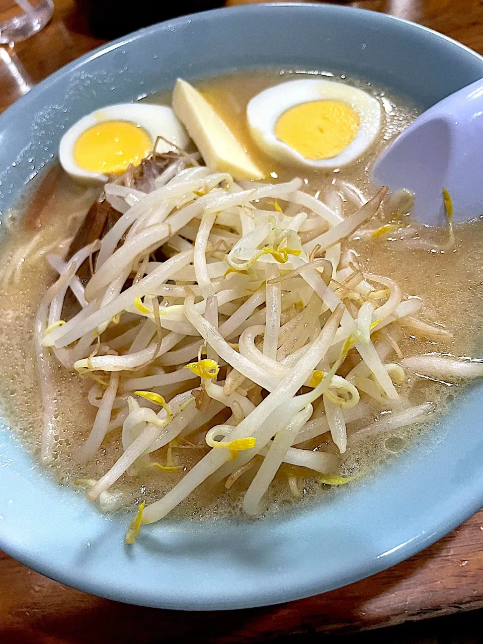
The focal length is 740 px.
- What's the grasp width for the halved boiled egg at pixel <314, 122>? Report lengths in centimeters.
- Probably around 3.5 cm.
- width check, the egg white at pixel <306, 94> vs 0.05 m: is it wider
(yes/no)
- No
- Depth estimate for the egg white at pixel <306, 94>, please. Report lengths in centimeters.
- Close to 31.0 cm.
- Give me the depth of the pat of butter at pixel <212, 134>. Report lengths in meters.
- I'd say 0.297 m.
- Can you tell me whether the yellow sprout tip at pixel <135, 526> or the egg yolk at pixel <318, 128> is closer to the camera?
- The yellow sprout tip is closest.
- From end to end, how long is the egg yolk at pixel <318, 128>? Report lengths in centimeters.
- About 3.5 cm.
